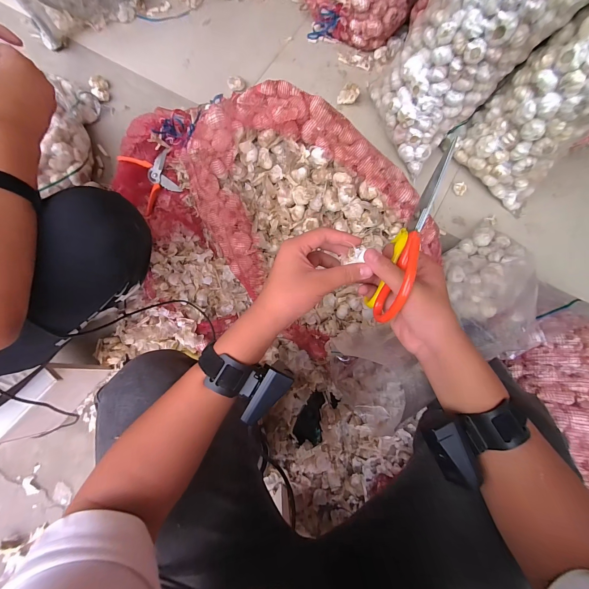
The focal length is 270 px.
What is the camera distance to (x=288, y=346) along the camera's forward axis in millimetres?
770

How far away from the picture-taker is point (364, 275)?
294 mm

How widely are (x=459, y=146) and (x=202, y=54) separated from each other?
38.10 inches

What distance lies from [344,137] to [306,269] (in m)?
0.574

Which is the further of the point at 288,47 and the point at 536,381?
the point at 288,47

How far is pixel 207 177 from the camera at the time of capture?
64.2 cm

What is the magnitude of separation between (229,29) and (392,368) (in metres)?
1.326

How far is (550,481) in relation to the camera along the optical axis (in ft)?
0.775

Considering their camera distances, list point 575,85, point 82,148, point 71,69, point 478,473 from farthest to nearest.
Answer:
point 71,69 > point 82,148 > point 575,85 > point 478,473

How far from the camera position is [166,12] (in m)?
1.032

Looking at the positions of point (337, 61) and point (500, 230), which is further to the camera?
point (337, 61)

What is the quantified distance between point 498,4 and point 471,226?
0.529 m

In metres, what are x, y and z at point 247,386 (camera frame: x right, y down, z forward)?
(-0.050, 0.097, 0.286)

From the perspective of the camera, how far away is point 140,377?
1.034 ft

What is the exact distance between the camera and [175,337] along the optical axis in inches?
27.19

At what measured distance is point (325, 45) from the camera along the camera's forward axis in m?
1.003

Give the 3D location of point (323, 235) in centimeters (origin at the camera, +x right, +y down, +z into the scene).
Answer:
(3.2, -6.5, 29.8)

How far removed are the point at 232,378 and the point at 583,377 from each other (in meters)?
0.794

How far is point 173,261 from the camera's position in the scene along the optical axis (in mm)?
754

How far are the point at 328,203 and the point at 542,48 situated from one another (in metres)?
0.639

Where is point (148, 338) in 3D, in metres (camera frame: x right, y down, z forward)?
(-0.396, 0.119, 0.733)

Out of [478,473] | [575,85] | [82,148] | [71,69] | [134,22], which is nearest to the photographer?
[478,473]
